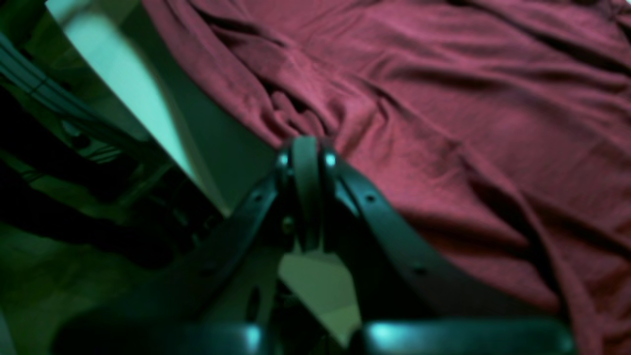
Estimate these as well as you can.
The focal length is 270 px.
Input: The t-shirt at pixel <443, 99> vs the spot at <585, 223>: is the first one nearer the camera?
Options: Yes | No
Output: No
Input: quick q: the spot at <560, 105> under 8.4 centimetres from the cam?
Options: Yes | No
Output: No
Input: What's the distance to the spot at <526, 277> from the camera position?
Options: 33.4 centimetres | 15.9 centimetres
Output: 15.9 centimetres
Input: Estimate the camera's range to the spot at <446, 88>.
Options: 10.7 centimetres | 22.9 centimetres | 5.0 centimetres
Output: 22.9 centimetres
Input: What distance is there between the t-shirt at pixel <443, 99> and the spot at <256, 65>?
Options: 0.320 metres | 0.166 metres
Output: 0.166 metres
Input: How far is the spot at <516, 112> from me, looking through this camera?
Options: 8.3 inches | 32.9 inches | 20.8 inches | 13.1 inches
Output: 8.3 inches
